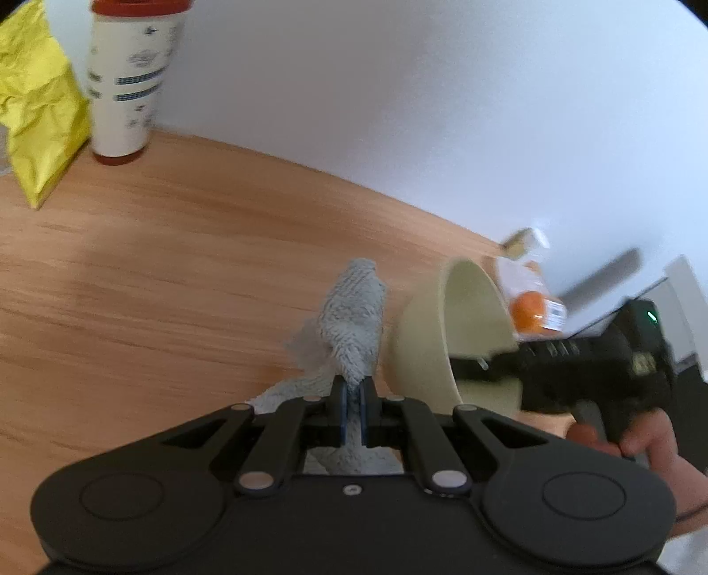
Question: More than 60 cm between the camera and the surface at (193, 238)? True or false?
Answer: false

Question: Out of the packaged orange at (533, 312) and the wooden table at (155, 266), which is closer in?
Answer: the wooden table

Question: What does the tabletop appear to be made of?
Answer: The tabletop appears to be made of wood or a wood-effect material.

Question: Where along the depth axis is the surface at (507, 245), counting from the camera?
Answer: around 52.7 cm

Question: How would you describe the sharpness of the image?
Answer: The image is somewhat soft and grainy, with little fine detail visible.

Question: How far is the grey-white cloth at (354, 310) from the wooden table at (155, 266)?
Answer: around 18.1 cm

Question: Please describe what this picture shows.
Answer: The picture shows a black gripper in the foreground above a wood-grained table holding a grey cloth, a white cup with a reddish-brown lid and a yellow crumpled item, while a second black device near a hand at the right reaches into a tilted pale bowl.

